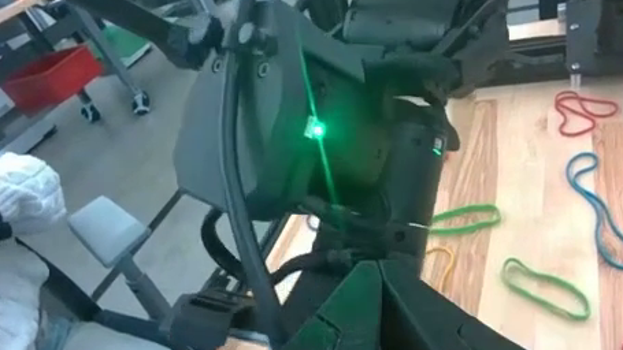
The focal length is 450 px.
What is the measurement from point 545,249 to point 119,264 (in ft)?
2.308

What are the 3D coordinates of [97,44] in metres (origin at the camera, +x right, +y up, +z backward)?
(-1.526, 0.932, -3.315)

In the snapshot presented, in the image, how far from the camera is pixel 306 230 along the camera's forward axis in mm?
508

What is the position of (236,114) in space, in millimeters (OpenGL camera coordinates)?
(-27, 22, -164)

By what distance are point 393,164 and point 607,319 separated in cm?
23.6

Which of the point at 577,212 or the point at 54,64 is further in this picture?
the point at 54,64

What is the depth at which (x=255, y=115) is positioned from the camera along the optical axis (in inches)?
6.28

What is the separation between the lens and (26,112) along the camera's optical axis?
10.881ft

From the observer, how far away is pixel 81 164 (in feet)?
10.469

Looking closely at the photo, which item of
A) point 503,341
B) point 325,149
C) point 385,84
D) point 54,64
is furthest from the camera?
point 54,64

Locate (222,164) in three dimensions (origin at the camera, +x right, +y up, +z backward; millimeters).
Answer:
(-31, 3, -158)

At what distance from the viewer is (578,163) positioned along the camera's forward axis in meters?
0.435

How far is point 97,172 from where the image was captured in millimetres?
2969

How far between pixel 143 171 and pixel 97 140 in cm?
92.3

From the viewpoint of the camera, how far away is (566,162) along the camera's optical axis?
1.453 ft

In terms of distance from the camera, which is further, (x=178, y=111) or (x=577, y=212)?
(x=178, y=111)

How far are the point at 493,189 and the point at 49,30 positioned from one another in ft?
12.415

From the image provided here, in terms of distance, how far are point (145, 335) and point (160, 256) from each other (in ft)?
4.272

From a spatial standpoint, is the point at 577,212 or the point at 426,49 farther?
the point at 577,212

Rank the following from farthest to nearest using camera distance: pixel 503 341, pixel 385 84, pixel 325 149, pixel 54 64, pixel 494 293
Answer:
pixel 54 64 > pixel 494 293 > pixel 385 84 > pixel 325 149 > pixel 503 341

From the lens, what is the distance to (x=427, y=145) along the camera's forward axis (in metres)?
0.212

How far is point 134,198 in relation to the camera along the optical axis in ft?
8.330

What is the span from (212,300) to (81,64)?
3.407 metres
